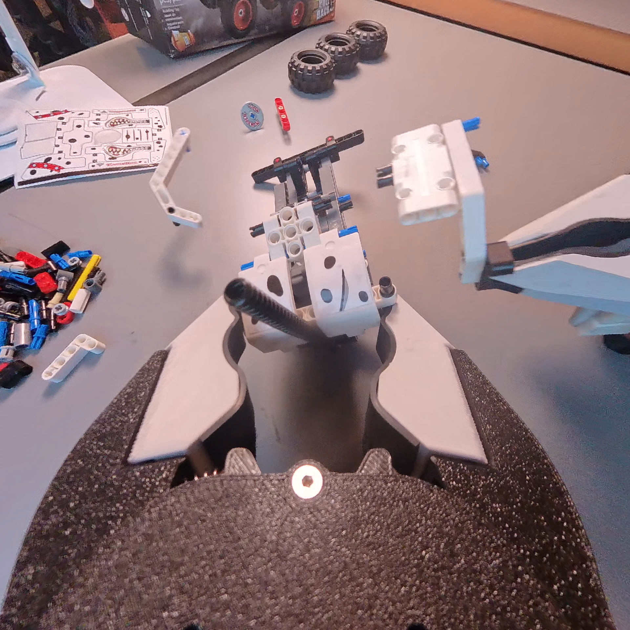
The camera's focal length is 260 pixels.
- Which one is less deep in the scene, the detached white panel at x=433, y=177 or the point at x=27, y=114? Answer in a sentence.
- Depth-wise, of the detached white panel at x=433, y=177 and the point at x=27, y=114, the nearer is the detached white panel at x=433, y=177.
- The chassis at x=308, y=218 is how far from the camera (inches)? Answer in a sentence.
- The chassis at x=308, y=218 lies at roughly 4.8 inches from the camera.
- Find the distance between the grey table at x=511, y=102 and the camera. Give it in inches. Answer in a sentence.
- The grey table at x=511, y=102 has a depth from the camera of 12.7 inches.
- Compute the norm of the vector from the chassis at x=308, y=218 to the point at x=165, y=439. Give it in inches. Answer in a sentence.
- The distance of the chassis at x=308, y=218 from the point at x=165, y=439 is about 4.0 inches.
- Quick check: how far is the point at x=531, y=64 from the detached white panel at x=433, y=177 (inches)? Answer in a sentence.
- distance from the point at x=531, y=64 to the detached white panel at x=433, y=177 is roughly 18.1 inches
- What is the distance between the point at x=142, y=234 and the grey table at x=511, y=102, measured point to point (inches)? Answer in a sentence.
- The vector from the point at x=142, y=234 to the grey table at x=511, y=102 has a length of 17.4 inches.
